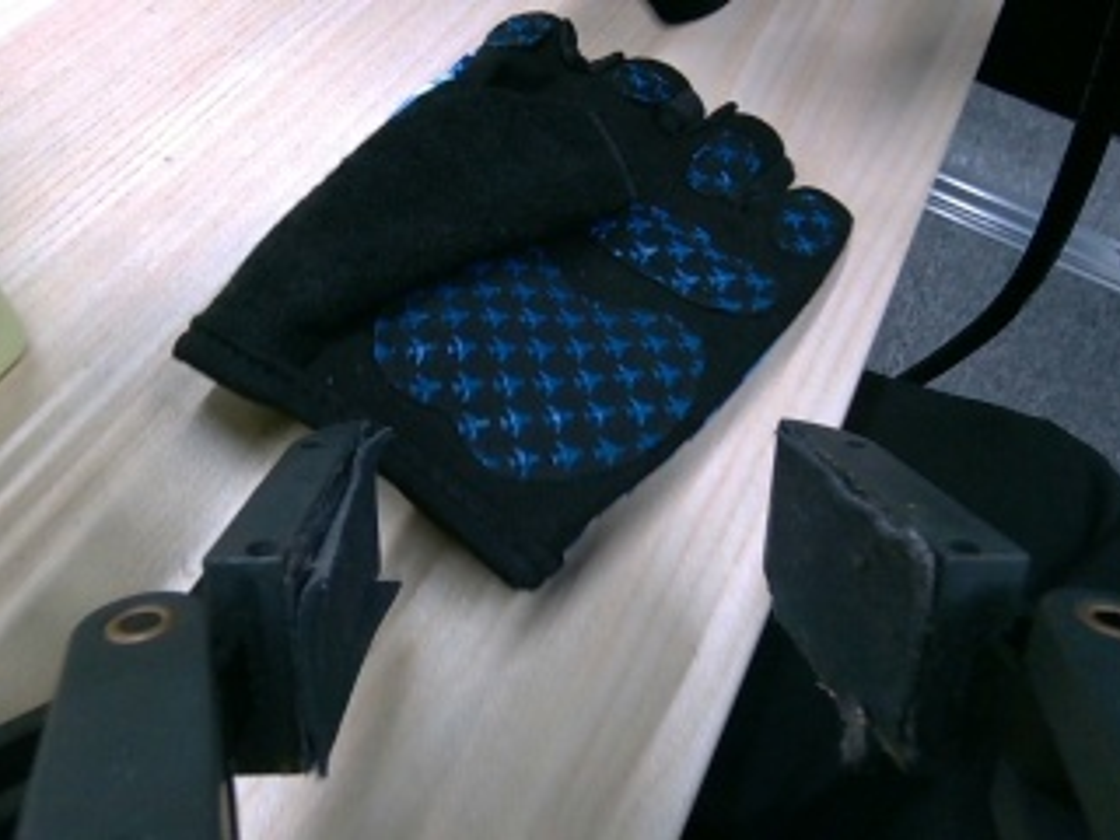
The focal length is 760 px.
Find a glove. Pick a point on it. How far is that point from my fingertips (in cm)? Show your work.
Where the fingertips would meet: pixel (579, 470), depth ≈ 11.4 cm
Glove: pixel (544, 337), depth ≈ 12.8 cm
Ahead = object depth - fingertip depth = 12.8 - 11.4 = 1.4 cm
Right of the fingertips ≈ -0.5 cm
Down from the fingertips ≈ -2.1 cm
Distance = sqrt(ahead^2 + right^2 + down^2) = sqrt(1.4^2 + (-0.5)^2 + (-2.1)^2) = 2.6 cm
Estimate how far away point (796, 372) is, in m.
0.14
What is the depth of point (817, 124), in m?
0.17
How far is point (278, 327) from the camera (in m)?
0.12
